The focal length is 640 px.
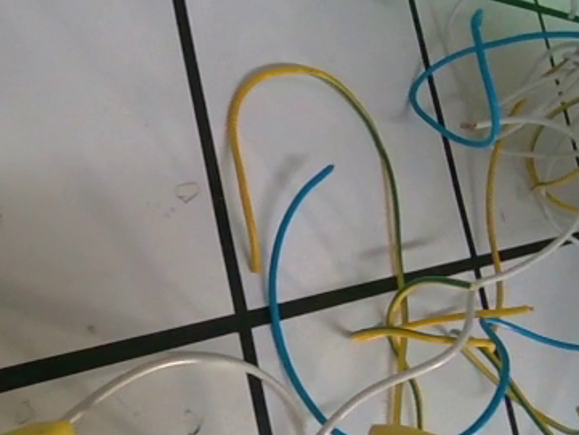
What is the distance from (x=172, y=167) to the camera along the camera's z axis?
0.447 feet

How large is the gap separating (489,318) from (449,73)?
84 mm

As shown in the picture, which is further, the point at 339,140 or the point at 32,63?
the point at 339,140

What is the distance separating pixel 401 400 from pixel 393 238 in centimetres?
4.5

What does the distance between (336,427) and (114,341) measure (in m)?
0.06

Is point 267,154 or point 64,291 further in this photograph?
point 267,154

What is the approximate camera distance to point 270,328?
0.480ft

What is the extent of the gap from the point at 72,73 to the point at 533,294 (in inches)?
7.05

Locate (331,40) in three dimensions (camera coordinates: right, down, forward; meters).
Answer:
(0.012, -0.051, 0.185)

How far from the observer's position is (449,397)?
0.618 ft

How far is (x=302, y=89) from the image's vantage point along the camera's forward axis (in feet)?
0.56

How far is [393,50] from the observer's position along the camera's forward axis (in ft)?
0.68

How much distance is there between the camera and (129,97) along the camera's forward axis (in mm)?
132

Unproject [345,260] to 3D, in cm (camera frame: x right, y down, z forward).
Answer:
(1.4, 1.1, 16.9)

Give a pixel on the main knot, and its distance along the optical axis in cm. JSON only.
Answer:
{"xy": [485, 313], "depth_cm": 20.1}

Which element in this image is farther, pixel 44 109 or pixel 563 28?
pixel 563 28

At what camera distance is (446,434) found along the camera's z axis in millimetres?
184

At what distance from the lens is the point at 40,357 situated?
0.353 feet
